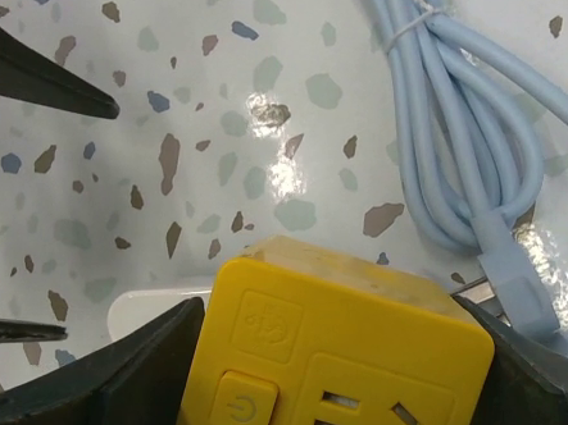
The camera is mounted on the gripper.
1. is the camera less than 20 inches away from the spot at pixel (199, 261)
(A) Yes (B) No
(A) Yes
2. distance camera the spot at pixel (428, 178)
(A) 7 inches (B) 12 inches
(A) 7 inches
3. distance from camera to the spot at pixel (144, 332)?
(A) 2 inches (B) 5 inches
(B) 5 inches
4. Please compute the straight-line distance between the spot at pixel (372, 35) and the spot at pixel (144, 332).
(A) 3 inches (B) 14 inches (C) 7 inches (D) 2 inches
(C) 7 inches
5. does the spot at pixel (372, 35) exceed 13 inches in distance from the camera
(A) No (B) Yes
(A) No
